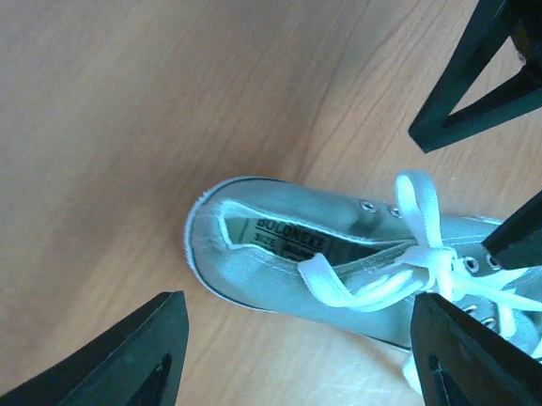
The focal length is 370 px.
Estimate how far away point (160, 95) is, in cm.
20.4
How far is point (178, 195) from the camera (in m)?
0.200
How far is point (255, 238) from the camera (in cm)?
16.4
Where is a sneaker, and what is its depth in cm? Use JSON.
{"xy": [345, 262], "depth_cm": 17.0}
